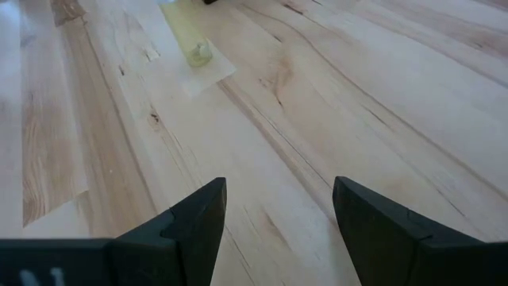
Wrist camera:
gripper aim correction toward the pale yellow bottle: Left 10 centimetres and up 9 centimetres
forward gap from the fingertips along the tool axis to the pale yellow bottle: 21 centimetres
